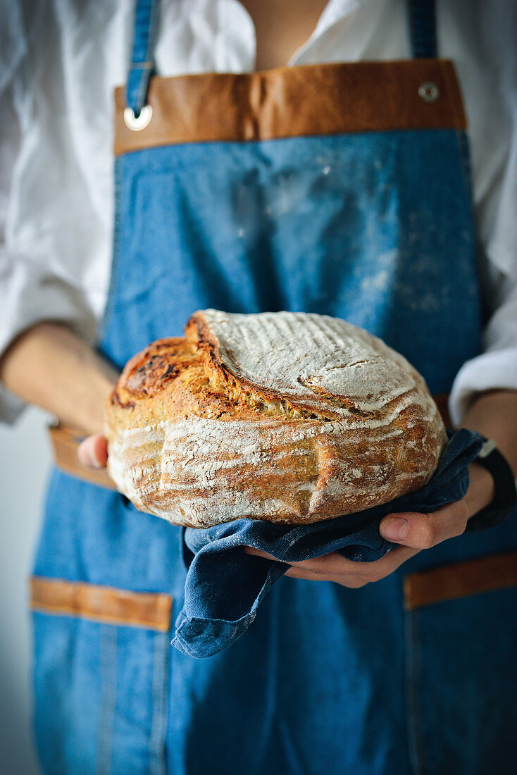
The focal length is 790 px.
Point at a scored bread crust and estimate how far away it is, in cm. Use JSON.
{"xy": [270, 421], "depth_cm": 55.3}
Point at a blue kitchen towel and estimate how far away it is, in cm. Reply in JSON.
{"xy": [253, 578], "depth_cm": 57.5}
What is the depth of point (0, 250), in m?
0.842
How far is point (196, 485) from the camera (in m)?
0.553
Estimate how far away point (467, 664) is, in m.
0.802
